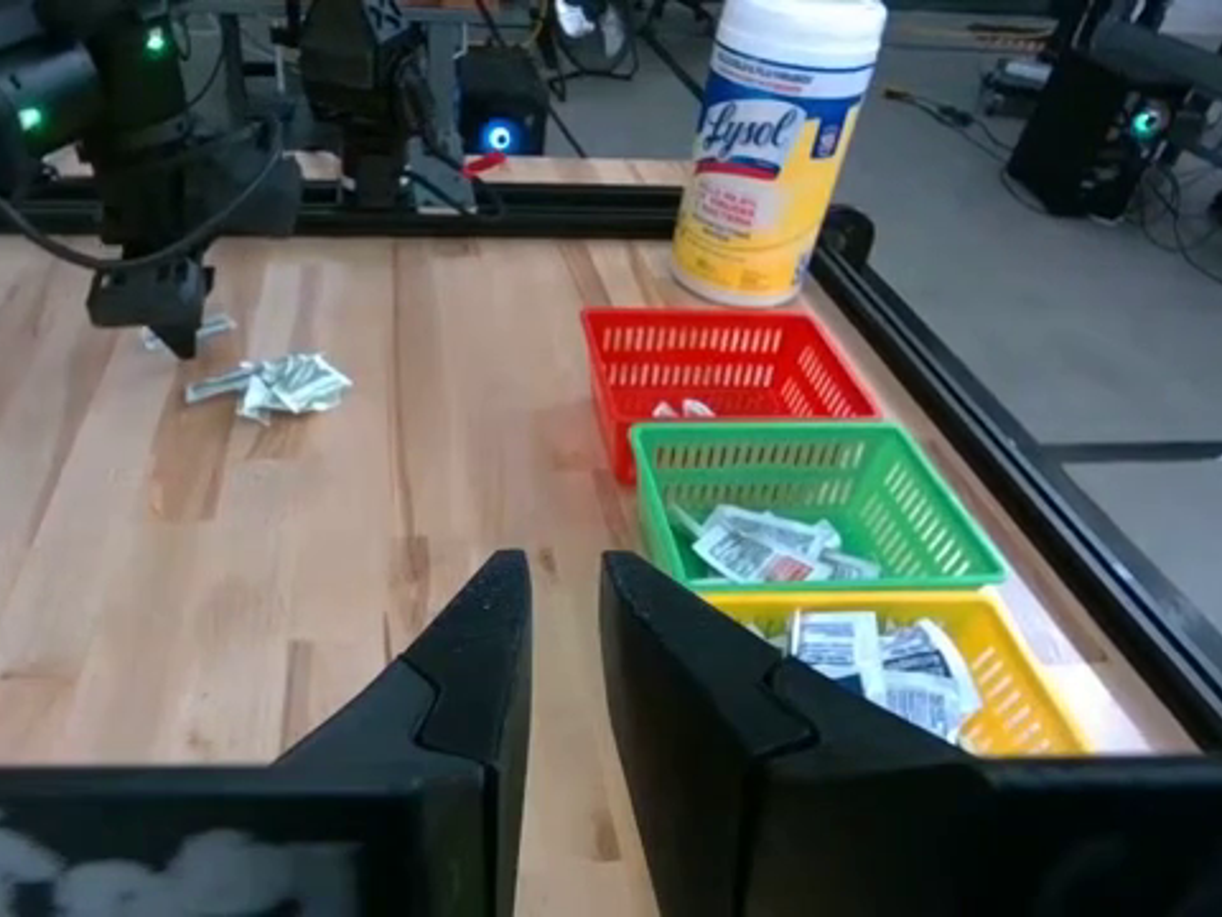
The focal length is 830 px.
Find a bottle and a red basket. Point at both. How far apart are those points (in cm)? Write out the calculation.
Bottle: at (795, 49), depth ≈ 52.7 cm
Red basket: at (749, 360), depth ≈ 54.3 cm
Gap across the image ≈ 19.9 cm
Depth gap = 54.3 - 52.7 = 1.6 cm
Distance = sqrt(gap across the image^2 + depth gap^2) = sqrt(19.9^2 + 1.6^2) = 20.0 cm
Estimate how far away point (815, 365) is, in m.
0.516
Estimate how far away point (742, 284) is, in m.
0.630
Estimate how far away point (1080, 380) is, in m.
2.327
